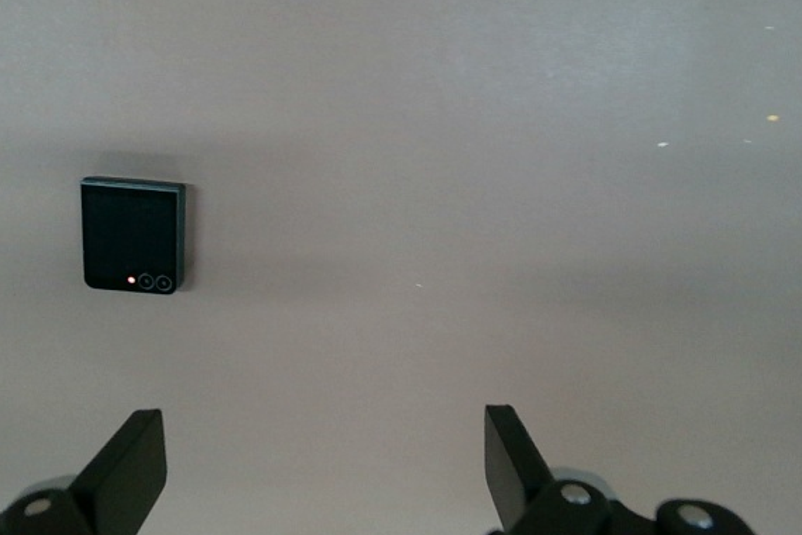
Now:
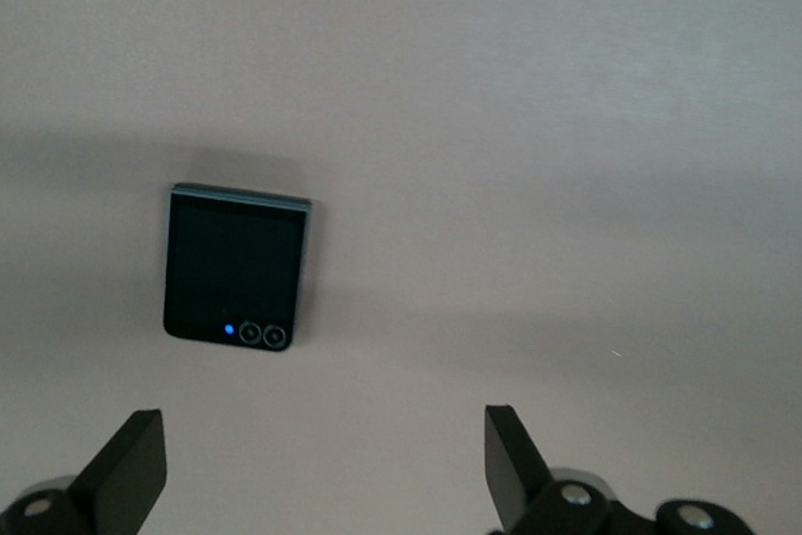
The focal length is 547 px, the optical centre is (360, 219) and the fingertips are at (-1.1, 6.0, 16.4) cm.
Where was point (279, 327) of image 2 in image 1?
[166, 276]
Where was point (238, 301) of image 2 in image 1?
[136, 260]
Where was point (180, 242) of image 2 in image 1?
[89, 219]
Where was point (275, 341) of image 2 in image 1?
[164, 286]
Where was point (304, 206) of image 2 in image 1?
[176, 188]
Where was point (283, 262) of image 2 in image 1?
[165, 229]
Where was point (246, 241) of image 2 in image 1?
[137, 215]
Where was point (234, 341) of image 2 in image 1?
[135, 288]
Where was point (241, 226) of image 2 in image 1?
[133, 205]
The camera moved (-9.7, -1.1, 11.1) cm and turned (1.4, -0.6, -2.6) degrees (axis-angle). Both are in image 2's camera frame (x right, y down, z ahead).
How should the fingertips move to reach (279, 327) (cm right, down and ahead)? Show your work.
In image 1: (166, 276)
Lens distortion: small
With the camera's turn undone = (166, 276) rotated by (-1.4, 0.6, 2.6) degrees = (169, 281)
Parallax in x = 169 − 279 = -110 px
Pixels from centre = 169 − 360 = -191 px
Depth = (focal length × move right − pixels from centre × move ahead) ÷ parallax = (547 × (-9.7) − (-191) × 11.1) ÷ (-110) = (-5305.9 − (-2120.1)) ÷ (-110) = -3185.8 ÷ (-110) = 29.0 cm
Right of the camera = (x − centre x) × depth ÷ focal length = (279 − 360) × 29.0 ÷ 547 = -4.3 cm
Down from the camera = (y − centre y) × depth ÷ focal length = (327 − 219) × 29.0 ÷ 547 = 5.7 cm
From the fingertips = (right, down, depth) − fingertips = (-4.3, 5.7, 29.0) − (-1.1, 6.0, 16.4) = (-3.2, -0.3, 12.6) cm
Between the fingers? no
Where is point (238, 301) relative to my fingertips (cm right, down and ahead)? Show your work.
In image 1: (136, 260)
Lens distortion: small
With the camera's turn undone = (136, 260) rotated by (-1.4, 0.6, 2.6) degrees = (140, 263)
Parallax in x = 140 − 238 = -98 px
Pixels from centre = 140 − 360 = -220 px
Depth = (focal length × move right − pixels from centre × move ahead) ÷ parallax = (547 × (-9.7) − (-220) × 11.1) ÷ (-98) = (-5305.9 − (-2442)) ÷ (-98) = -2863.9 ÷ (-98) = 29.2 cm
Right of the camera = (x − centre x) × depth ÷ focal length = (238 − 360) × 29.2 ÷ 547 = -6.5 cm
Down from the camera = (y − centre y) × depth ÷ focal length = (301 − 219) × 29.2 ÷ 547 = 4.4 cm
From the fingertips = (right, down, depth) − fingertips = (-6.5, 4.4, 29.2) − (-1.1, 6.0, 16.4) = (-5.4, -1.6, 12.8) cm
Between the fingers? no
